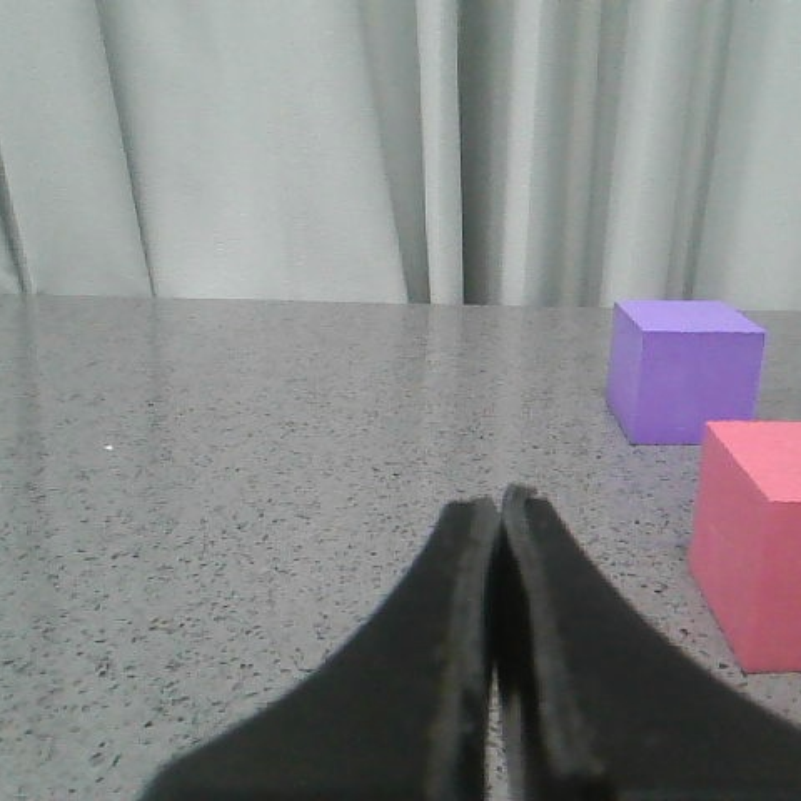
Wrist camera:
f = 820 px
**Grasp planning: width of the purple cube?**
That'd be about 82 millimetres.

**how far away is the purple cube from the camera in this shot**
397 millimetres, roughly.

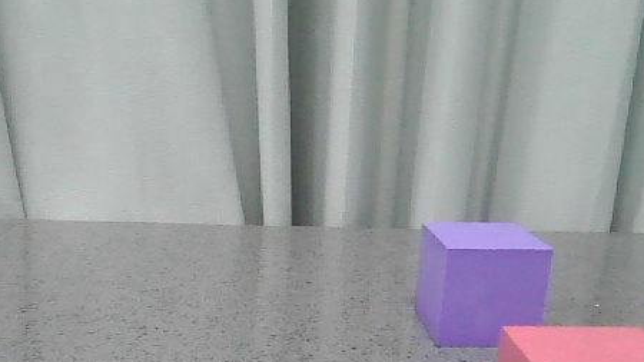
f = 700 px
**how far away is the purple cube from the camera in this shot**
394 millimetres, roughly.

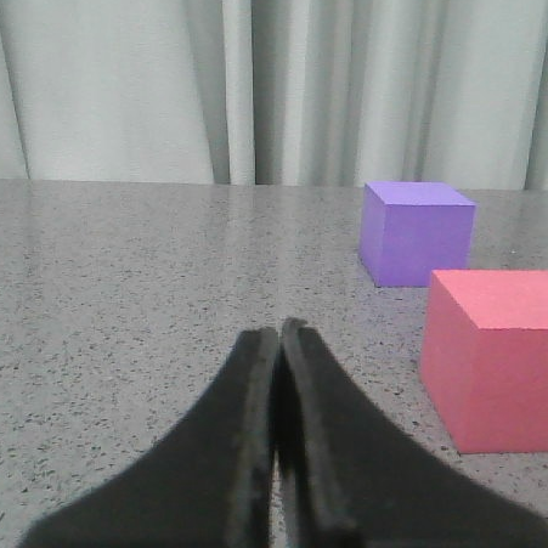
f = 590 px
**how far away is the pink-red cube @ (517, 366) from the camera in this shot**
239 millimetres, roughly.

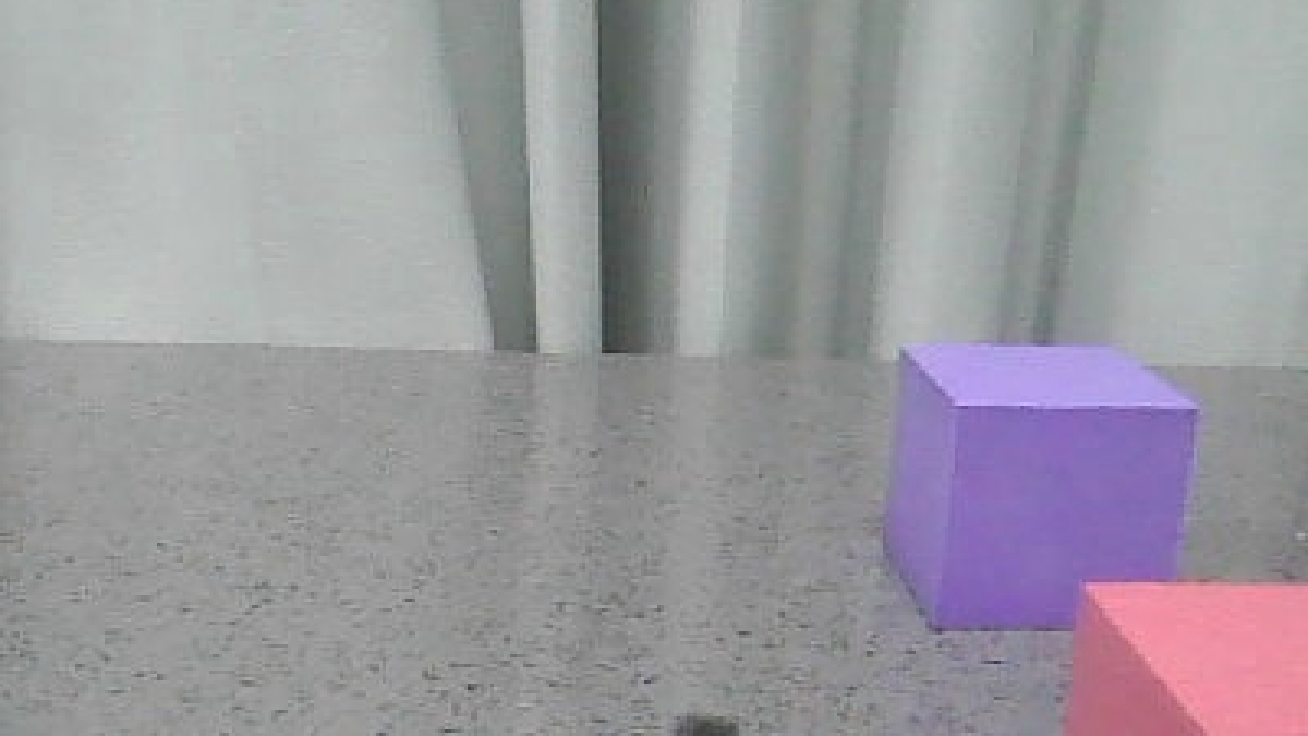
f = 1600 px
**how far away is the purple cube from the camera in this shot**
394 millimetres, roughly.

